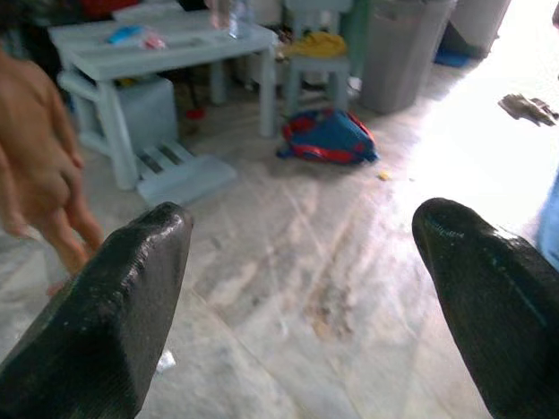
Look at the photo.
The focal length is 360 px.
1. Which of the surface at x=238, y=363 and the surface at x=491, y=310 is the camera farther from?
the surface at x=238, y=363
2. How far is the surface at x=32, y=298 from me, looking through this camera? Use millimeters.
947 millimeters
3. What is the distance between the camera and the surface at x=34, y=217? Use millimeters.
801 millimeters
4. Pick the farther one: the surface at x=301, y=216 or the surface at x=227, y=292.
the surface at x=301, y=216
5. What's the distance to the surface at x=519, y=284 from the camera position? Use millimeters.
64 millimeters
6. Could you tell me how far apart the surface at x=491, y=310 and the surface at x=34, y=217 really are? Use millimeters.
936 millimeters
